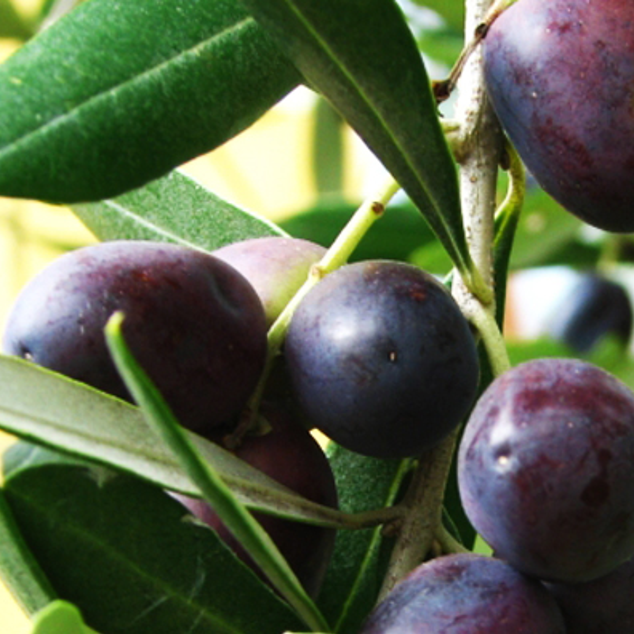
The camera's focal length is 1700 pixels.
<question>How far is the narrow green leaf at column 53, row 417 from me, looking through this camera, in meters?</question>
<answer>0.136 m</answer>
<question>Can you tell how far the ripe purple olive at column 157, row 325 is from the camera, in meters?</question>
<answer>0.149 m</answer>
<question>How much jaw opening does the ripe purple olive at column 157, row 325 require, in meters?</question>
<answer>0.014 m</answer>
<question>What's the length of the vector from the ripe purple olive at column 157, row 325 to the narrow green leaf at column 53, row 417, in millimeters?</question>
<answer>17 mm</answer>
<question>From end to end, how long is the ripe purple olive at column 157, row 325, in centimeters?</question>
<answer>2.2 cm</answer>
